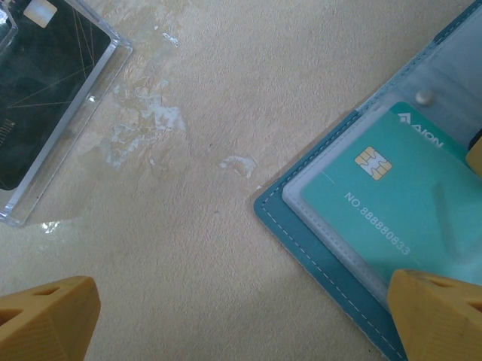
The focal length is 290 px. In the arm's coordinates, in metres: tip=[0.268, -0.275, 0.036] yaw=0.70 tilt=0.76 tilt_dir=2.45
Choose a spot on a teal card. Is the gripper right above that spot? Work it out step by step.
Teal card: at (399, 195)
Going straight down, the gripper lands at: (249, 282)
Offset right in the image ≈ 0.054 m
Offset up in the image ≈ 0.030 m
Image right, in the arm's axes = (cos(yaw), sin(yaw)) = (cos(0.70), sin(0.70)) = (0.765, 0.644)
Image up, in the arm's axes = (-sin(yaw), cos(yaw)) = (-0.644, 0.765)
Move = offset right * image right + offset up * image up = 0.054 * (0.765, 0.644) + 0.030 * (-0.644, 0.765) = (0.022, 0.058) m
New position = tip + move = (0.268, -0.275) + (0.022, 0.058) = (0.290, -0.217) m
Length of the move = sqrt(0.022^2 + 0.058^2) = 0.062 m
Lined up (within 0.02 m)? 0.062 >= 0.02, so no
